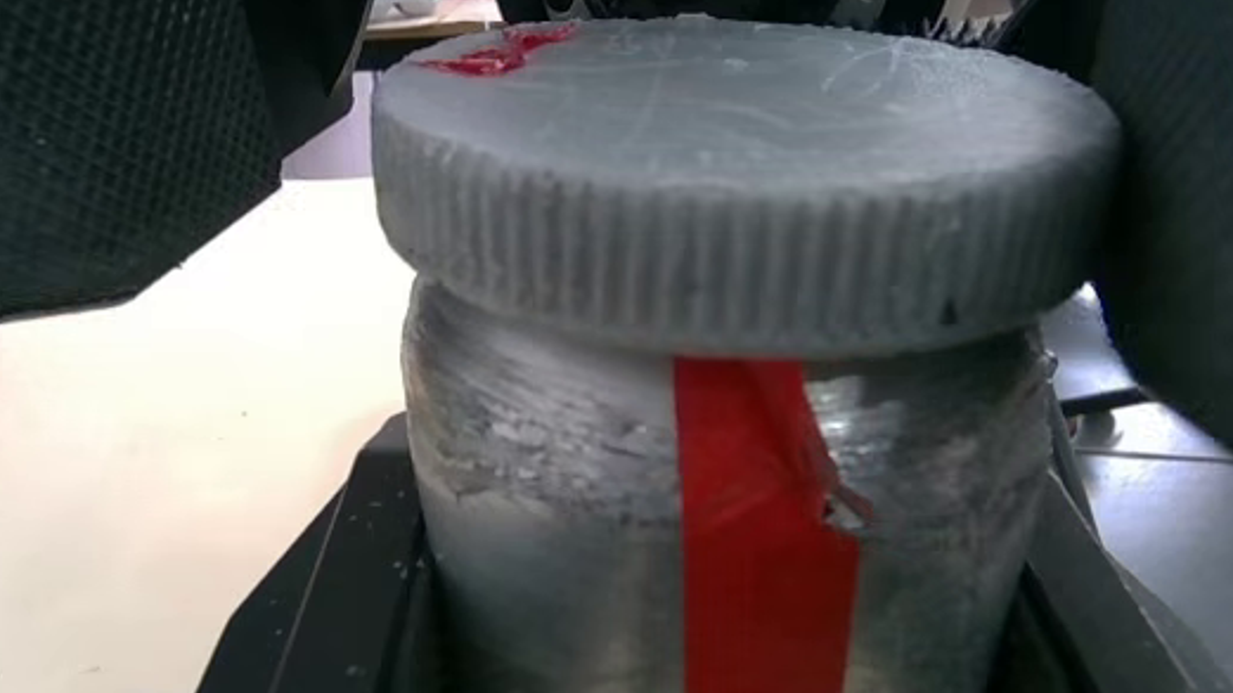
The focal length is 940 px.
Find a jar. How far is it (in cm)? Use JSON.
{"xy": [727, 601], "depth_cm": 5.7}
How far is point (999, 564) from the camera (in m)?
0.061
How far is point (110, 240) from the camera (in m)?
0.065
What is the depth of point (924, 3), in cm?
11.2
